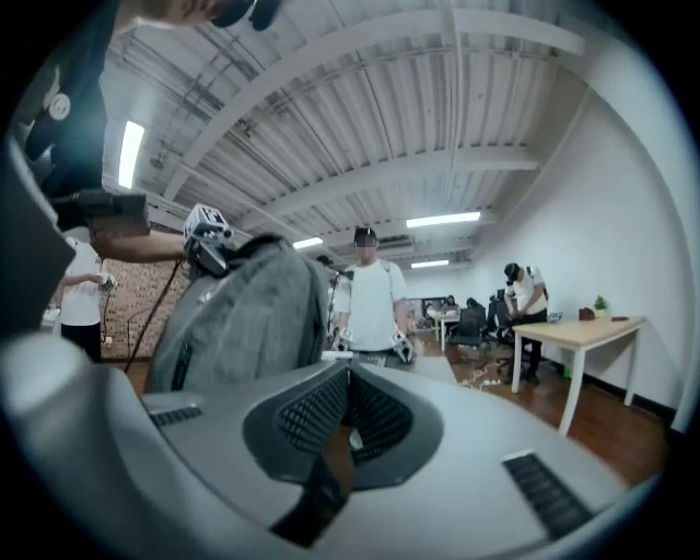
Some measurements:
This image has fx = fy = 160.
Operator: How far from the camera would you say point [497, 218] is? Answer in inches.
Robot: 101.8 inches
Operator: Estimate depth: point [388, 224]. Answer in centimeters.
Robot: 354.1 centimeters
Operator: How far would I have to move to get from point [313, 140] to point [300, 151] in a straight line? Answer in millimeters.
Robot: 234 millimeters
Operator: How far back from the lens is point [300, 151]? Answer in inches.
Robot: 67.1 inches
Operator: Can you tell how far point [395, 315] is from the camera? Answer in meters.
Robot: 1.075 meters
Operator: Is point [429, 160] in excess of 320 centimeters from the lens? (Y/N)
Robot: N
